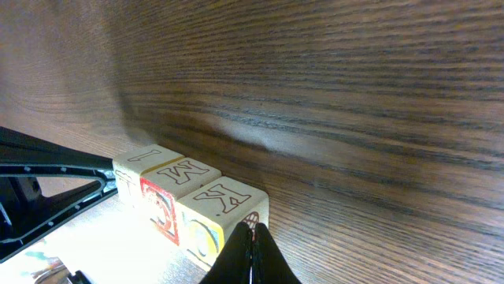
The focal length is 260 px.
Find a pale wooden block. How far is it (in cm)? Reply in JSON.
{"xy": [228, 202], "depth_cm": 11.0}
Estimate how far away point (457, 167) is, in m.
0.070
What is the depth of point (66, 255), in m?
0.542
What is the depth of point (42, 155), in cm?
14.1
